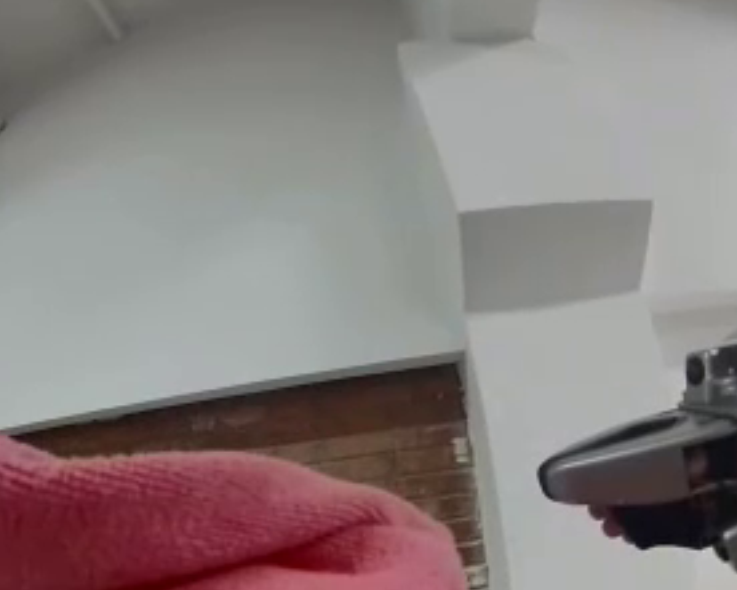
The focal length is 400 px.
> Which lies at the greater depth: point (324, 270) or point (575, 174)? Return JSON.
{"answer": "point (324, 270)"}
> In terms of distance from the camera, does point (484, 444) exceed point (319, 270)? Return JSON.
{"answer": false}
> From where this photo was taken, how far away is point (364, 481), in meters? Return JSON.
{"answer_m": 0.850}
